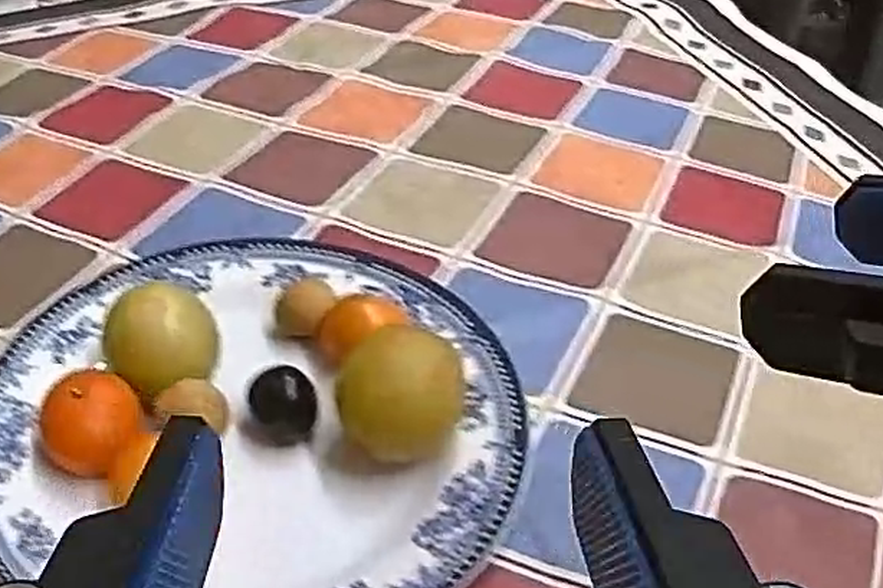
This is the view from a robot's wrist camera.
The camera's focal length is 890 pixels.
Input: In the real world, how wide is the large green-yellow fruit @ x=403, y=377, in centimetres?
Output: Just about 4.6 centimetres.
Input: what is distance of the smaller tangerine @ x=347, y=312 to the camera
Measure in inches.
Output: It's roughly 13.9 inches from the lens.
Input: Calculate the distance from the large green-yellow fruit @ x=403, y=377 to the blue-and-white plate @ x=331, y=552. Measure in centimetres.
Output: Just about 6.6 centimetres.
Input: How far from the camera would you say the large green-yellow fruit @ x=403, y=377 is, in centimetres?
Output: Somewhere near 30.3 centimetres.
